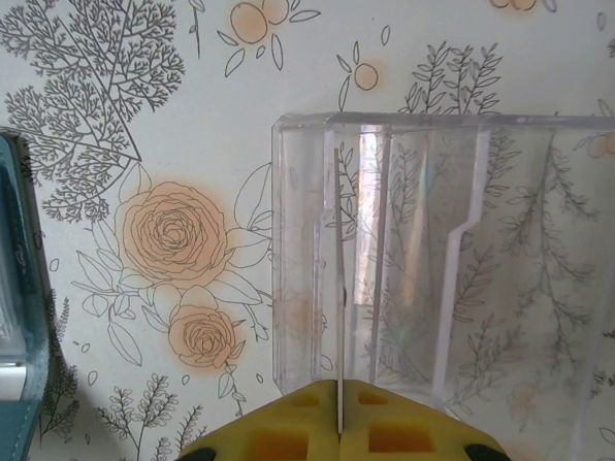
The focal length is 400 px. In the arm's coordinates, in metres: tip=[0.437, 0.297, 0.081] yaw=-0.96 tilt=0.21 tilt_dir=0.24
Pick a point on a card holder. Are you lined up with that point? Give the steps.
Card holder: at (24, 315)
Where the gripper would land: (323, 299)
Gap right in the picture ≈ -0.110 m
Gap up in the picture ≈ 0.000 m
Picture right, in the arm's axes = (cos(yaw), sin(yaw)) = (cos(-0.96), sin(-0.96)) = (0.574, -0.819)
Picture up, in the arm's axes = (-sin(yaw), cos(yaw)) = (0.819, 0.574)
Move = gap right * picture right + gap up * picture up = -0.110 * (0.574, -0.819) + 0.000 * (0.819, 0.574) = (-0.063, 0.090) m
New position = tip + move = (0.437, 0.297) + (-0.063, 0.090) = (0.374, 0.387) m
Length of the move = sqrt((-0.063)^2 + 0.090^2) = 0.110 m
Lined up (within 0.02 m)? 0.110 >= 0.02, so no
